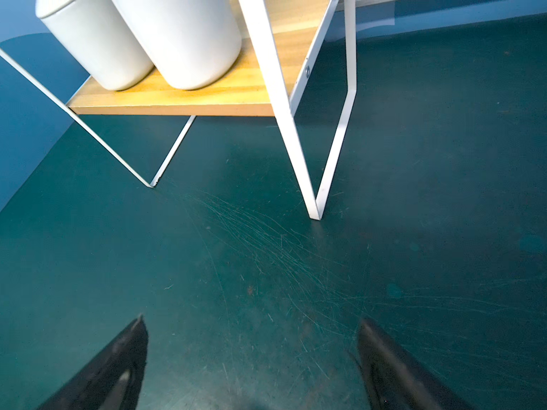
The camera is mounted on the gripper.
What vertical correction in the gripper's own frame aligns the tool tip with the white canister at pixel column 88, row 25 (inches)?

up 4.8

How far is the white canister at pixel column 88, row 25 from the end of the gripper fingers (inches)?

10.6

